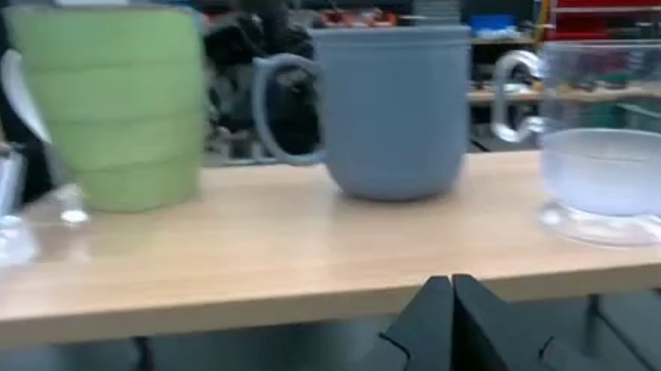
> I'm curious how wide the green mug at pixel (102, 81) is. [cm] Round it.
About 12 cm, judging by the image.
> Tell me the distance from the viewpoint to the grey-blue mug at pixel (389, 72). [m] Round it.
The grey-blue mug at pixel (389, 72) sits about 0.24 m away.
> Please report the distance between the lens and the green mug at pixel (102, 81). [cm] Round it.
I'd estimate 24 cm.
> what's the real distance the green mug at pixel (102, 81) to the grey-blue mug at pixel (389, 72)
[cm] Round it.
Roughly 14 cm in a straight line.
